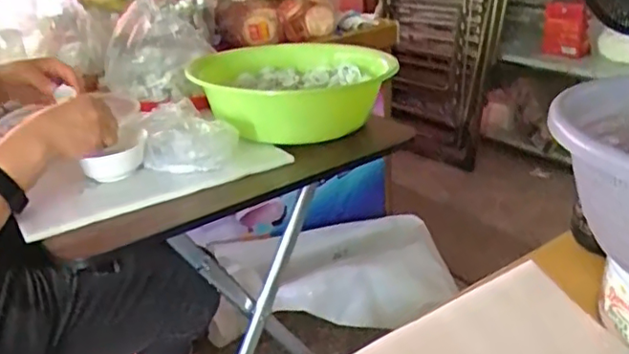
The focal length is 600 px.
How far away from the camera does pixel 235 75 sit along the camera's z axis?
3.441ft

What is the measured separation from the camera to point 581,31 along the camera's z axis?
2198 millimetres

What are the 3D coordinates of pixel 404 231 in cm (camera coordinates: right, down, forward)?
(26.5, 15.9, 177.5)

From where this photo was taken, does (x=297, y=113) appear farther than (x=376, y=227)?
No

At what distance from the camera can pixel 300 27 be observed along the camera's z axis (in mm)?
1519

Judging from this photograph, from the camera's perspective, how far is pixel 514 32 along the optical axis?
2.684 meters

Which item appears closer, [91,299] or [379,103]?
[91,299]

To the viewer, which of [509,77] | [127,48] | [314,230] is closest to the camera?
[127,48]

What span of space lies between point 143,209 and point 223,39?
2.871ft

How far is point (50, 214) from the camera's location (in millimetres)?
818

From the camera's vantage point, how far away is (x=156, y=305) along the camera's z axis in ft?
2.943

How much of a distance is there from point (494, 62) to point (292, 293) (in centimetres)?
144.8

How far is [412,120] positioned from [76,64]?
1.291 meters

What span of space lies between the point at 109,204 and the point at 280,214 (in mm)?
752

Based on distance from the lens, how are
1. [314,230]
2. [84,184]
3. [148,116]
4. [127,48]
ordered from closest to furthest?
[84,184] < [148,116] < [127,48] < [314,230]

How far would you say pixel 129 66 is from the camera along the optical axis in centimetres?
110.4

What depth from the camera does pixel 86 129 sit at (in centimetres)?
78.6

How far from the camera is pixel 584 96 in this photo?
1.662 feet

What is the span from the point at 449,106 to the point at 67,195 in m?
1.656

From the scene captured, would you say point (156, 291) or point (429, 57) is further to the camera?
point (429, 57)

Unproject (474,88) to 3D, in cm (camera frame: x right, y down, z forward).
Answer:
(60.0, -33.2, 226.6)

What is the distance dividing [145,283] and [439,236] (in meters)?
1.209

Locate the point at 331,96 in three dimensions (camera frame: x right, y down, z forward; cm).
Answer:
(2.5, -12.2, 91.2)
